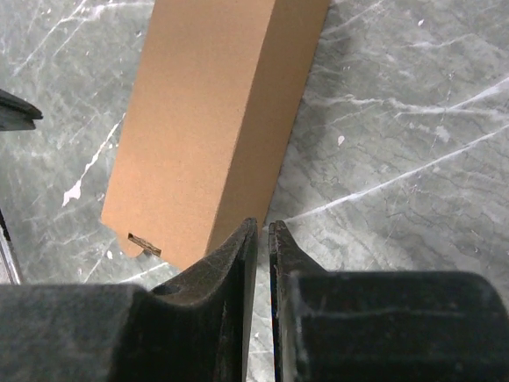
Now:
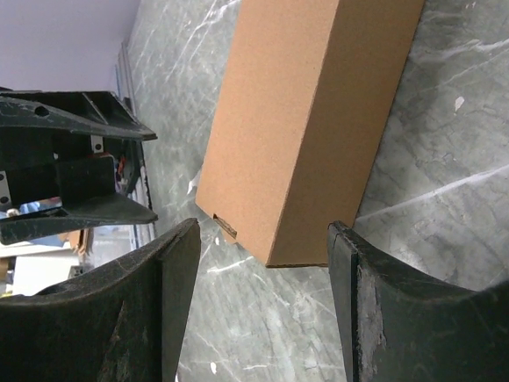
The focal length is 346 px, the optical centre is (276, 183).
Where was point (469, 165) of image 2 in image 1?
[349, 187]
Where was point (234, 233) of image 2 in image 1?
[157, 251]
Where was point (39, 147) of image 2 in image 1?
out of view
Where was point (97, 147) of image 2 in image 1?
out of view
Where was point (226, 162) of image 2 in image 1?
[141, 184]
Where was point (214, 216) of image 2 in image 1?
[129, 235]
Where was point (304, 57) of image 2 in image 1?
[227, 98]
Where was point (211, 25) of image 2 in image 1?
[84, 22]
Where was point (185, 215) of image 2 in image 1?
[61, 229]
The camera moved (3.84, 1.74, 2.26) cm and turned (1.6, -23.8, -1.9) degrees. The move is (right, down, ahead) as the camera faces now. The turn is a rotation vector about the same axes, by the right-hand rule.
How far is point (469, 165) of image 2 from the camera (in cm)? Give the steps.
Same point in image 1: (349, 187)
Lens distortion: small
Without the rotation = (349, 187) rotated by (-1.6, 23.8, 1.9) degrees = (524, 204)
Parallax in x = 524 − 469 = 55 px
Pixels from centre = 524 − 276 = 248 px
Depth = (focal length × move right − pixels from centre × move ahead) / parallax = (346 × 3.84 − 248 × 2.26) / 55 = (1328.64 − 560.48) / 55 = 768.16 / 55 = 14.0 cm
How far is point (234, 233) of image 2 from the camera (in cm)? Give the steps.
Same point in image 1: (157, 251)
Lens distortion: small
Without the rotation = (157, 251) rotated by (-1.6, 23.8, 1.9) degrees = (303, 256)
Parallax in x = 303 − 234 = 69 px
Pixels from centre = 303 − 276 = 27 px
Depth = (focal length × move right − pixels from centre × move ahead) / parallax = (346 × 3.84 − 27 × 2.26) / 69 = (1328.64 − 61.02) / 69 = 1267.62 / 69 = 18.4 cm
